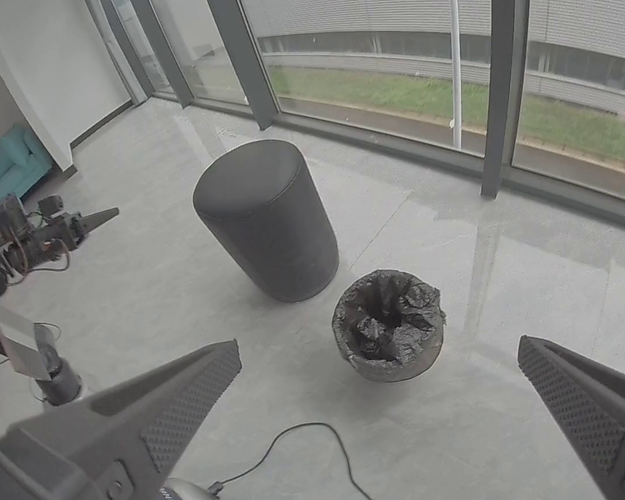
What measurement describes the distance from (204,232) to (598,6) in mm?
1629

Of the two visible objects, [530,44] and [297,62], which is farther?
[297,62]

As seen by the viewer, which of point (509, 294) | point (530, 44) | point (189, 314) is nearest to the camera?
point (530, 44)

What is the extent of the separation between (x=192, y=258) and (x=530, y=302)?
1278mm

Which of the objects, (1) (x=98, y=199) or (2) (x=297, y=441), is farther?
(1) (x=98, y=199)

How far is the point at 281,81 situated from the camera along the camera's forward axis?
1.472 meters

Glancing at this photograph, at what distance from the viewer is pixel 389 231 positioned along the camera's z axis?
1052 millimetres

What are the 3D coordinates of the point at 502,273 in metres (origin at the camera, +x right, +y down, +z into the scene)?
(0.572, 0.092, 0.805)

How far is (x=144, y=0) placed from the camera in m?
1.732

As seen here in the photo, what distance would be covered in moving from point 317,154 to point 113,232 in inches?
50.31

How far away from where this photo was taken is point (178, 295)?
3.925ft

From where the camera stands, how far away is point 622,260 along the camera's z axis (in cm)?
63.1

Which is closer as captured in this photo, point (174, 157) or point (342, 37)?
point (342, 37)

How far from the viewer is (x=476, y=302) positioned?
0.802 m

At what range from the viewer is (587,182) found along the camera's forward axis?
2.264ft

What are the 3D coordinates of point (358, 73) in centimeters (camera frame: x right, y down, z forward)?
(17.1, -72.0, 108.5)

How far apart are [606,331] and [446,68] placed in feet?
3.153

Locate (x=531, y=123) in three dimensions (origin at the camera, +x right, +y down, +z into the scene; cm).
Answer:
(67.6, -37.8, 71.1)

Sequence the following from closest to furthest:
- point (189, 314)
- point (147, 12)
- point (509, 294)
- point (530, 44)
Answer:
point (530, 44) → point (509, 294) → point (189, 314) → point (147, 12)

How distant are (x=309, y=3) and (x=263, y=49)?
472 mm

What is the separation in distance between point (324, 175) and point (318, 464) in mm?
1103

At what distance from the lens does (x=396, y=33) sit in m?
0.827

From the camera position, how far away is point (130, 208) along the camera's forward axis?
68.35 inches
